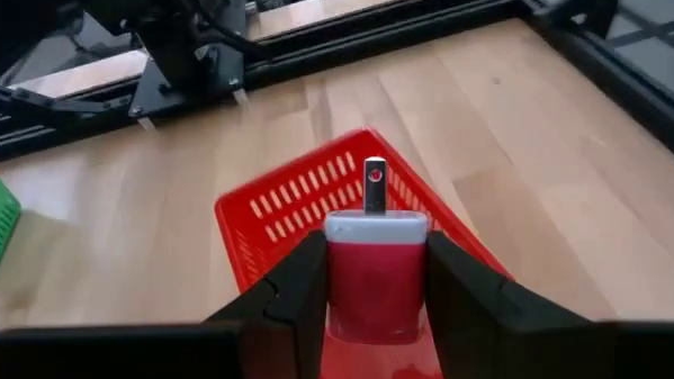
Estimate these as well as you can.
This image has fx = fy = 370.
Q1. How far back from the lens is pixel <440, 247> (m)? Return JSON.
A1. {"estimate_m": 0.092}

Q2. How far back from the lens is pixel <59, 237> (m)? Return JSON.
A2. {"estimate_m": 0.318}

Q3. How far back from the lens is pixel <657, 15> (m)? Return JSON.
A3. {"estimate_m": 1.568}

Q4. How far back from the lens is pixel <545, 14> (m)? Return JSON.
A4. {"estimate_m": 0.329}

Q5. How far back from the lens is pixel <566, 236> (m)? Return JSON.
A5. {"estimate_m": 0.223}

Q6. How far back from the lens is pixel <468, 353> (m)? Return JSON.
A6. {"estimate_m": 0.071}

